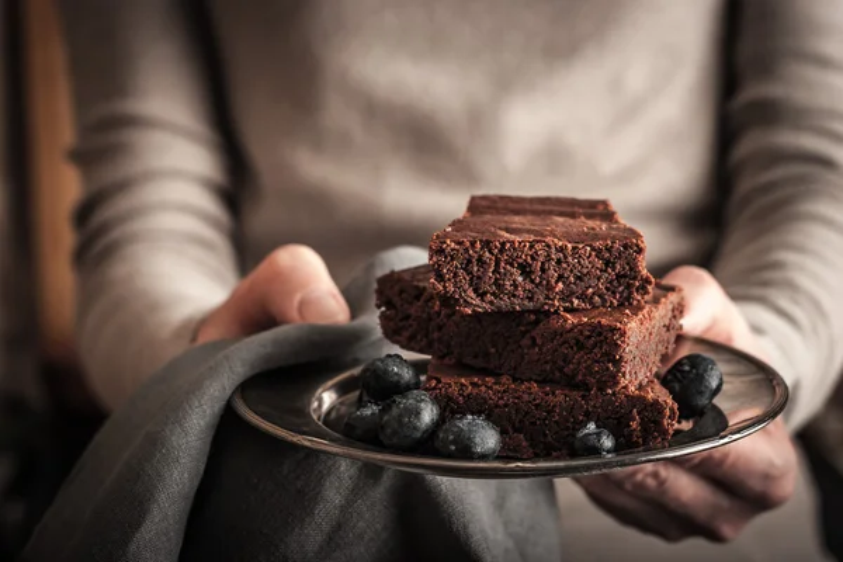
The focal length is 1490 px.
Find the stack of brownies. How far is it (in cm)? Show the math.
Pixel: (540, 325)
Edge pixels: (394, 271), (675, 406)
Span in the image = sqrt((675 - 394)**2 + (406 - 271)**2) = 312 px
Physical span ~ 9.9 cm
Depth = focal length * physical span / span in the image = 1490 * 9.9 / 312 = 47.3 cm
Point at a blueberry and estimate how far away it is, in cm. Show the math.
Pixel: (693, 384)
Edge pixels: (682, 417), (703, 356)
Span in the image = sqrt((703 - 682)**2 + (417 - 356)**2) = 65 px
Physical span ~ 2.0 cm
Depth = focal length * physical span / span in the image = 1490 * 2.0 / 65 = 45.8 cm
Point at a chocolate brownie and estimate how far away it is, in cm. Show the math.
Pixel: (534, 336)
Edge pixels: (382, 319), (672, 347)
Span in the image = sqrt((672 - 382)**2 + (347 - 319)**2) = 291 px
Physical span ~ 9.2 cm
Depth = focal length * physical span / span in the image = 1490 * 9.2 / 291 = 47.1 cm
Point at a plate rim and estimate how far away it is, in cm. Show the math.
Pixel: (503, 462)
Edge pixels: (246, 420), (781, 412)
Span in the image = sqrt((781 - 246)**2 + (420 - 412)**2) = 535 px
Physical span ~ 14.4 cm
Depth = focal length * physical span / span in the image = 1490 * 14.4 / 535 = 40.1 cm
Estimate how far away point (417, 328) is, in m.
0.494
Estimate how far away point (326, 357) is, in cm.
49.7
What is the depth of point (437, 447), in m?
0.433
